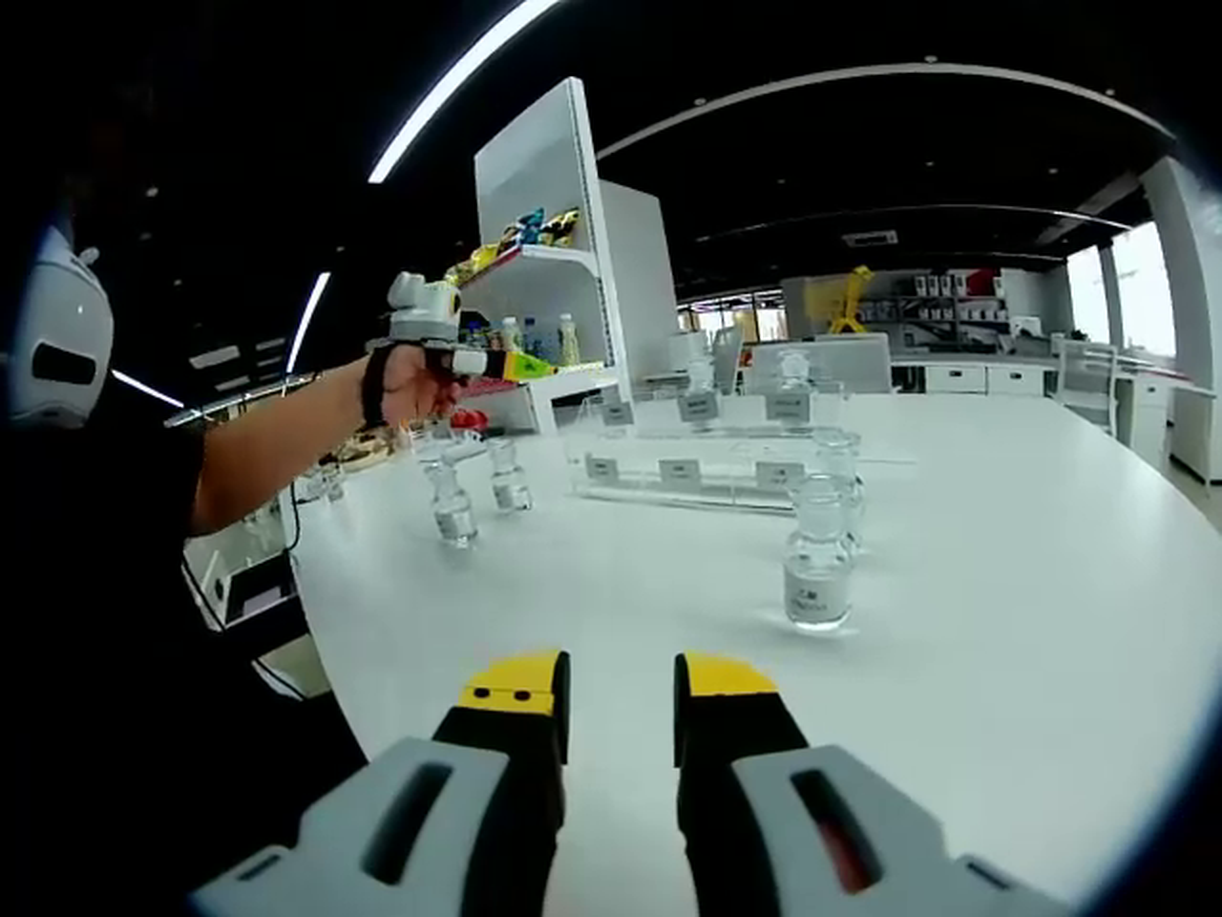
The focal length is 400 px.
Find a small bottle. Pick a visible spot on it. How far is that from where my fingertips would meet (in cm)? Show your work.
Where the fingertips would meet: pixel (660, 623), depth ~ 12.8 cm
Small bottle: pixel (510, 491), depth ~ 48.0 cm
Ahead = object depth - fingertip depth = 48.0 - 12.8 = 35.2 cm
Right of the fingertips ~ -15.4 cm
Down from the fingertips ~ -1.6 cm
Straight-line distance = sqrt(ahead**2 + right**2 + down**2) = sqrt(35.2**2 + (-15.4)**2 + (-1.6)**2) = 38.5 cm
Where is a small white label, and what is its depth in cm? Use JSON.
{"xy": [774, 476], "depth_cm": 37.8}
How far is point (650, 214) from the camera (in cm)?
333.7
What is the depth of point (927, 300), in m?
3.940
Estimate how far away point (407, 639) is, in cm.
25.1
